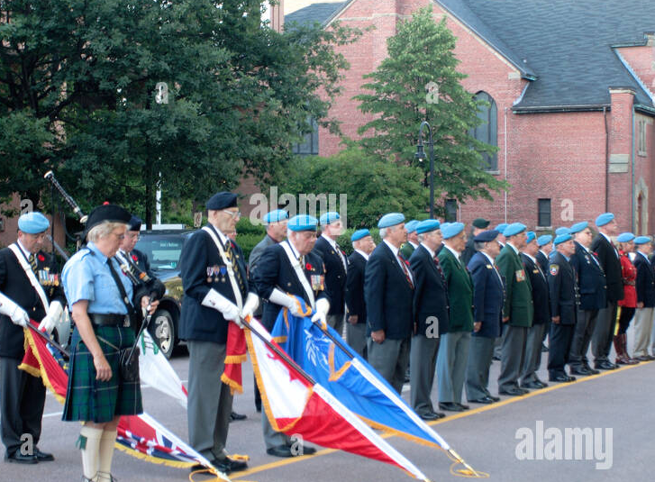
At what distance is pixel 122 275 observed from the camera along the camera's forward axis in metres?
7.36

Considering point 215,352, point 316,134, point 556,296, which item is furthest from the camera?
point 316,134

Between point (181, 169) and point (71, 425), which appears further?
point (181, 169)

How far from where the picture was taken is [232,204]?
27.3ft

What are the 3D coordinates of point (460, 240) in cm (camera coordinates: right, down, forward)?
(147, -1, 1252)

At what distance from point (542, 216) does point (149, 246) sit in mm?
40820

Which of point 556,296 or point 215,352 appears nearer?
point 215,352

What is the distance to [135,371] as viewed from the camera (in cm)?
723

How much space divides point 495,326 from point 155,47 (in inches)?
526

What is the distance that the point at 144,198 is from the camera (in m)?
27.1

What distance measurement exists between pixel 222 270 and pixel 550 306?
7183 mm

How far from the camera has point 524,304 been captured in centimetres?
1350

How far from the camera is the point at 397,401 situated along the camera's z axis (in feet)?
28.2

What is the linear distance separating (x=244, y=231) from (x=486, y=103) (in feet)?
70.6

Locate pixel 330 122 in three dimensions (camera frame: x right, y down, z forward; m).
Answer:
(0.08, -3.47, 33.08)

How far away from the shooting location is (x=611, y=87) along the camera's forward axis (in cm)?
5600

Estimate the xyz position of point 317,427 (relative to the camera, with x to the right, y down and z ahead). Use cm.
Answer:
(-7, 136, 825)

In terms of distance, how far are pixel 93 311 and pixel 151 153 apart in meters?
17.5

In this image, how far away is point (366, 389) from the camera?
8.71 metres

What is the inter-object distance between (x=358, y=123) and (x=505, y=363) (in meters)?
43.9

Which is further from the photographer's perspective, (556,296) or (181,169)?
(181,169)

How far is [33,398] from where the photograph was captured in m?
8.96

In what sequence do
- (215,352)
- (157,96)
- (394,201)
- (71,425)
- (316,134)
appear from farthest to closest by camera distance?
1. (316,134)
2. (394,201)
3. (157,96)
4. (71,425)
5. (215,352)
